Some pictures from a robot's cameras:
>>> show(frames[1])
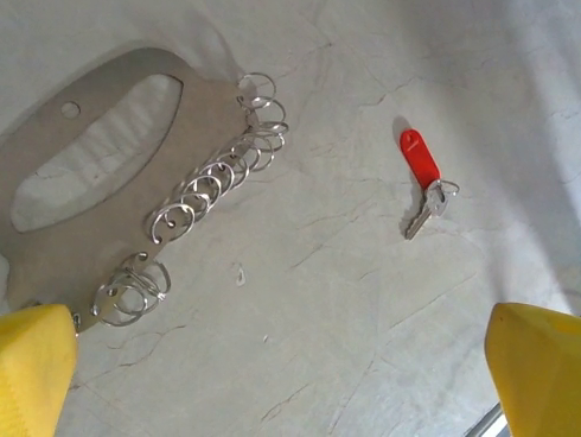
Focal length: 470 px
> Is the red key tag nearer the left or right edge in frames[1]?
right
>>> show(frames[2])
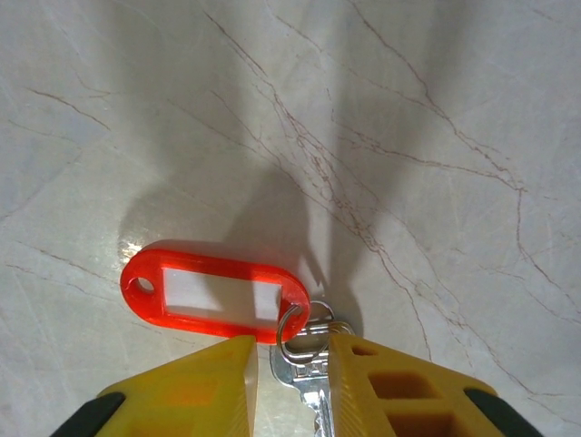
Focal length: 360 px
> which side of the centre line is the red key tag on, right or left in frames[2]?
left
